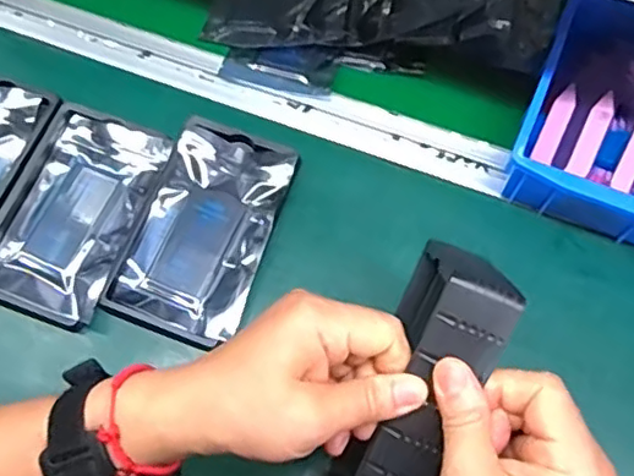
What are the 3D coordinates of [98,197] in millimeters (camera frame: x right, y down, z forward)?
(-160, -30, 497)

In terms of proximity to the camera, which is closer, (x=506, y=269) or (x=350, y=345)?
(x=350, y=345)

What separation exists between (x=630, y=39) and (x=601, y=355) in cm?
24.2

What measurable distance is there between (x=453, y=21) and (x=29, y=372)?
416mm

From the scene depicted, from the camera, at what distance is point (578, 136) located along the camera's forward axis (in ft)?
1.618

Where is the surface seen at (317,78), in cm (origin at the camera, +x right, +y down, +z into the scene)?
(0.0, -12.8, 55.1)

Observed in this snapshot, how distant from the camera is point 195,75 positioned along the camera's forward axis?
55.9 cm

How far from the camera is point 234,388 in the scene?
0.303 m

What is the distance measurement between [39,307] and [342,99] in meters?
0.275

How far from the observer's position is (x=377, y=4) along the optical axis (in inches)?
21.88

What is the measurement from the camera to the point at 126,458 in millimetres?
314

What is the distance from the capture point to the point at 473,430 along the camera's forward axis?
298 millimetres

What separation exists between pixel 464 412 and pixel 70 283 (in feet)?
0.969

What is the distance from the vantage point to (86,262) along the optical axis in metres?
0.481

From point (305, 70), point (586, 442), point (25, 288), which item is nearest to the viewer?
point (586, 442)

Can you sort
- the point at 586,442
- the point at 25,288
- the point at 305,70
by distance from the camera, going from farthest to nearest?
the point at 305,70 → the point at 25,288 → the point at 586,442

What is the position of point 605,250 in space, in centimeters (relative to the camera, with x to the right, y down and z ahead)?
(20.5, 0.9, 49.5)

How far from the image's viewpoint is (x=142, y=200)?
497 millimetres

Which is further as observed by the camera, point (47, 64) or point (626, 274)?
point (47, 64)

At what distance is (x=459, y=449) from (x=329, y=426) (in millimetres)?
56

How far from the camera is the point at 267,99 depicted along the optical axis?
0.551 meters

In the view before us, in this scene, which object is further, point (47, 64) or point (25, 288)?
point (47, 64)

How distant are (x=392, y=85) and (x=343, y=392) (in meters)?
0.322
